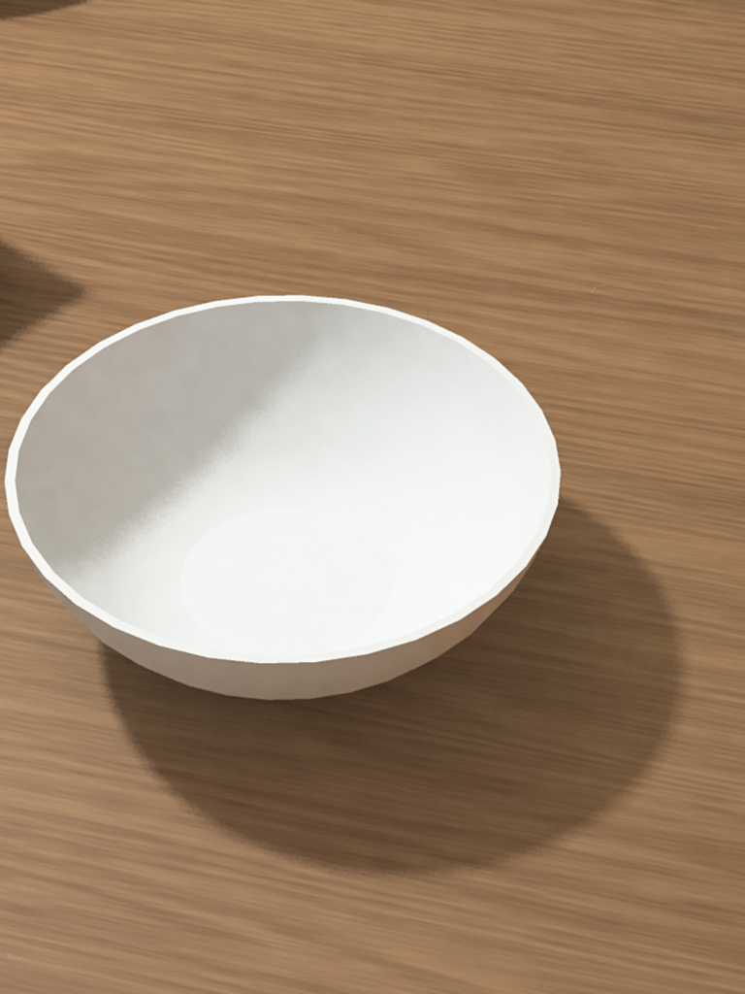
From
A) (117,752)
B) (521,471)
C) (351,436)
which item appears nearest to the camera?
(117,752)

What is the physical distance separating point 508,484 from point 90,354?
146 mm

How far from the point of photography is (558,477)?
625mm

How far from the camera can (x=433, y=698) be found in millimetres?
631

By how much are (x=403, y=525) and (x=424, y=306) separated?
0.13 metres

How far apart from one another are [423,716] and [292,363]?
144mm

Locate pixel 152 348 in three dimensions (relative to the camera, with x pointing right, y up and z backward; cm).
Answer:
(-7.5, 5.0, -68.3)

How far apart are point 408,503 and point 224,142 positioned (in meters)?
0.25

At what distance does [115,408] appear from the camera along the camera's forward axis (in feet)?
2.22

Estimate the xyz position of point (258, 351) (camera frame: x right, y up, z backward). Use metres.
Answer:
(-0.040, 0.051, -0.697)

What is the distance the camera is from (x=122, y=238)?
813 mm

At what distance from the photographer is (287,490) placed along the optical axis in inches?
27.33

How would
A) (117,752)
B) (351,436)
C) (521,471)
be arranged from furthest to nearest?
(351,436) > (521,471) > (117,752)

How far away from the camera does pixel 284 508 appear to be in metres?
0.69

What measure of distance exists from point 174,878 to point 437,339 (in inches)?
8.20

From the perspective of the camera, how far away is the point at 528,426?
0.65 meters

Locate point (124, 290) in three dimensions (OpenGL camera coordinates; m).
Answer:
(-0.098, 0.081, -0.787)

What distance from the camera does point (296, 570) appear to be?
66.7 cm

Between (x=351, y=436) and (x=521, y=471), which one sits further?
(x=351, y=436)

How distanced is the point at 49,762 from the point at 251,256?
0.884 feet

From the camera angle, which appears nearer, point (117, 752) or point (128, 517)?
point (117, 752)

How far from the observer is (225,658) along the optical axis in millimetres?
565

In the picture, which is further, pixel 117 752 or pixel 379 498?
pixel 379 498
